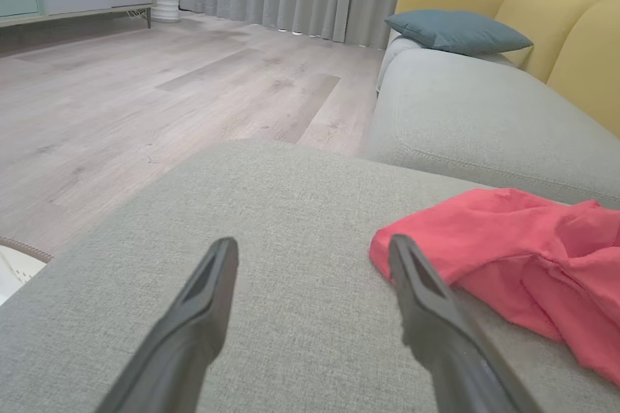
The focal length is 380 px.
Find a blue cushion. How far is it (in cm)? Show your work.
Location: (469, 34)
Edges: (386, 18), (530, 45)
Size in the image = sqrt((530 - 386)**2 + (45 - 18)**2) = 147 px
True size ~ 65.0 cm
Depth = focal length * true size / size in the image = 380 * 65.0 / 147 = 168.0 cm
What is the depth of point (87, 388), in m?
0.203
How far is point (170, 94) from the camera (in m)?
1.658
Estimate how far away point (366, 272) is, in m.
0.296
